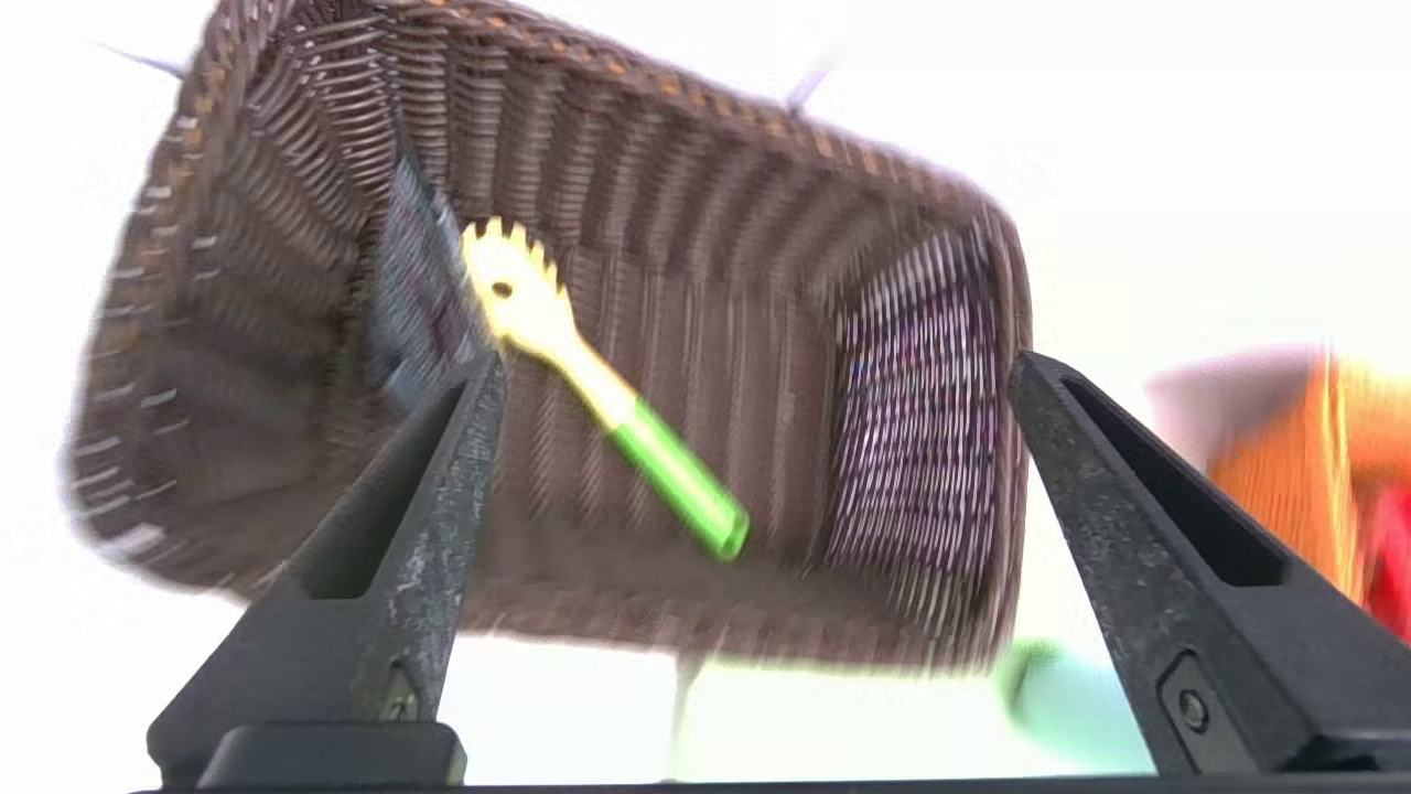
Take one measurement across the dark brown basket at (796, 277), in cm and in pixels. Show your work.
Actual span ≈ 20.0 cm
Edges: (528, 633), (616, 45)
Span in the image = sqrt((616 - 528)^2 + (633 - 45)^2) = 595 px
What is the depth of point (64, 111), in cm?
29.8
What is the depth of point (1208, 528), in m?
0.09
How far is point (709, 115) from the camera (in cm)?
26.7
